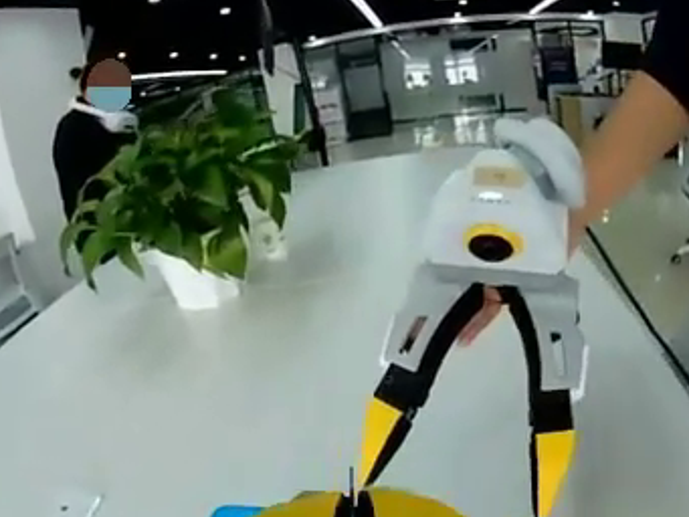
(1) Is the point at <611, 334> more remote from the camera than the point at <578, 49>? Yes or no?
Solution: No
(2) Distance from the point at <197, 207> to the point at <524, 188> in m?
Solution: 0.486 m
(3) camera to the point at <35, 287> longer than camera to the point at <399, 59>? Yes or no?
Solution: No
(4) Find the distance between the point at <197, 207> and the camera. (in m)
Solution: 0.571 m
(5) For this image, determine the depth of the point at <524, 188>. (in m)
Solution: 0.181 m
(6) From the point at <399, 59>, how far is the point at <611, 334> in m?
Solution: 6.066 m
